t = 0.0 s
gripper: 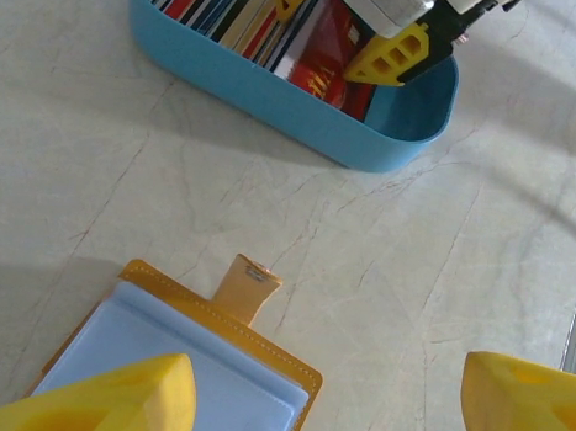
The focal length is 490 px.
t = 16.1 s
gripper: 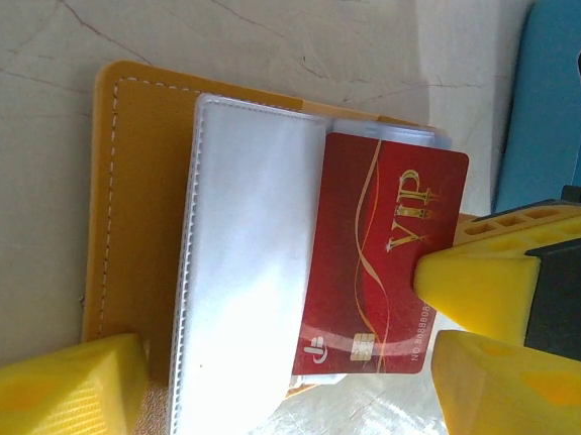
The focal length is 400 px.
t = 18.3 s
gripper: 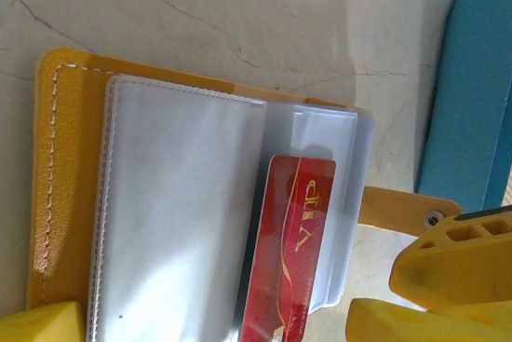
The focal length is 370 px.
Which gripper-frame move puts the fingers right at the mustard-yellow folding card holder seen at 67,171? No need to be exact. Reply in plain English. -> 33 mm left, 39 mm up and 6 mm forward, gripper frame.
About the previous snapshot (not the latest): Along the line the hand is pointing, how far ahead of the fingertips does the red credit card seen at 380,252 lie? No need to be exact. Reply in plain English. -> Close to 46 mm.
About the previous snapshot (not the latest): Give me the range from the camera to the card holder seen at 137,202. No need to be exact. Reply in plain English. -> It's 84 mm away.
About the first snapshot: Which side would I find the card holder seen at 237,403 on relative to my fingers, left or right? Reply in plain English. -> Left for the card holder seen at 237,403.
